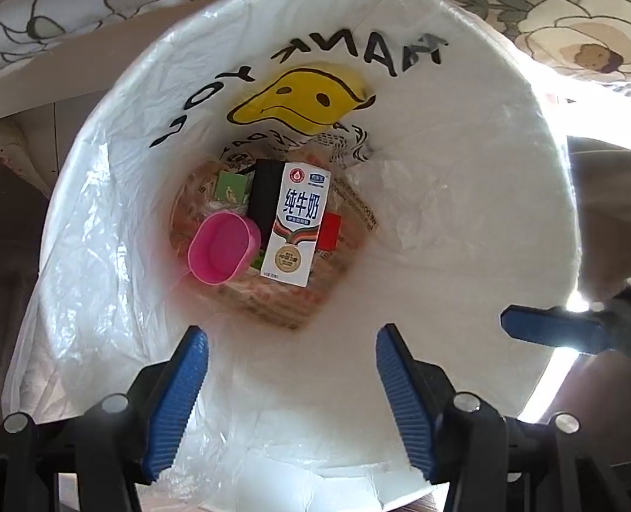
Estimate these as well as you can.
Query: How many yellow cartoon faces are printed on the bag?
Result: One
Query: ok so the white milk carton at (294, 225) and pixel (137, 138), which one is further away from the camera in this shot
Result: white milk carton at (294, 225)
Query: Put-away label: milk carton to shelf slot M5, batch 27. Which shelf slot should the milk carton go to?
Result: The milk carton should go to shelf slot M5.
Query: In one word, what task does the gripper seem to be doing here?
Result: Sorting
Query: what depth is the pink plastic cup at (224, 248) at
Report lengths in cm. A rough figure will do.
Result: 31
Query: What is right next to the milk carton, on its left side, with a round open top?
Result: A pink cup
